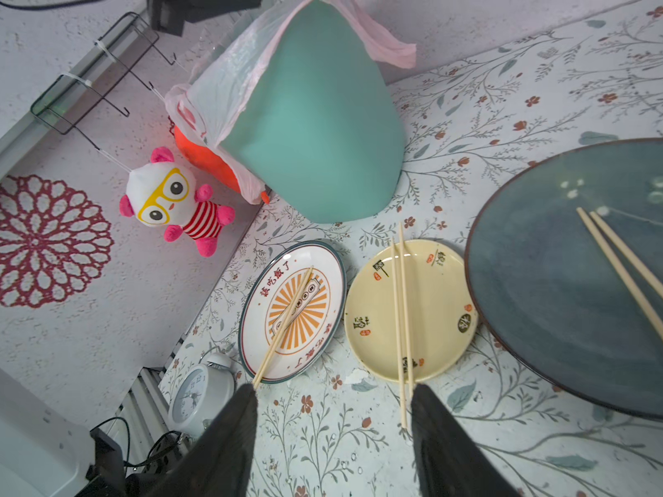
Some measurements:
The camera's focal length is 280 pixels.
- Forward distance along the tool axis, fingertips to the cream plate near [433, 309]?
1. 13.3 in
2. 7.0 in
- 2
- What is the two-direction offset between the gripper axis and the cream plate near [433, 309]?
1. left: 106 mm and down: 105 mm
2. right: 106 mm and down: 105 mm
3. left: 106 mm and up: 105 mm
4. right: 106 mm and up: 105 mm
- 2
